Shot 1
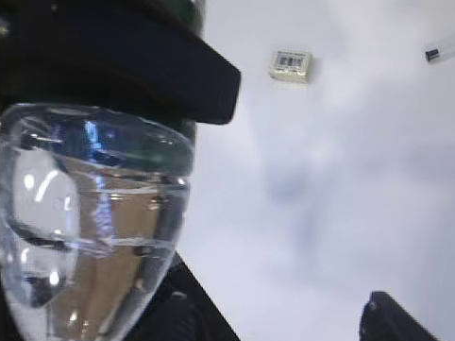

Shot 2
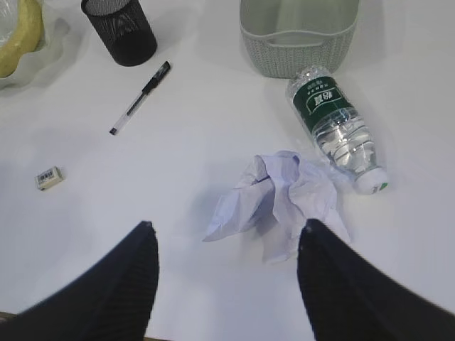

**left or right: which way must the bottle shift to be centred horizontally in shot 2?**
left

